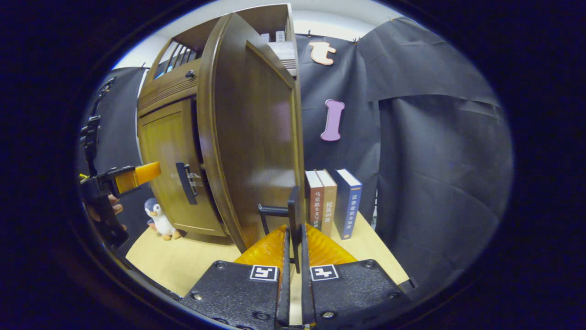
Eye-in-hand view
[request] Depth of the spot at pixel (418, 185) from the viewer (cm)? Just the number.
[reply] 48.8
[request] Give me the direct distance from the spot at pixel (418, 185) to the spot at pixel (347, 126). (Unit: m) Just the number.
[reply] 0.645
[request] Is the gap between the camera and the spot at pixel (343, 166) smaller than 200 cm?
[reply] Yes
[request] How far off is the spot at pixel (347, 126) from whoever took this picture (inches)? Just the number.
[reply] 36.8
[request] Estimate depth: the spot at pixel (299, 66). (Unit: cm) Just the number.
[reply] 77.9
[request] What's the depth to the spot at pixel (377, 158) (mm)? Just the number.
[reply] 985
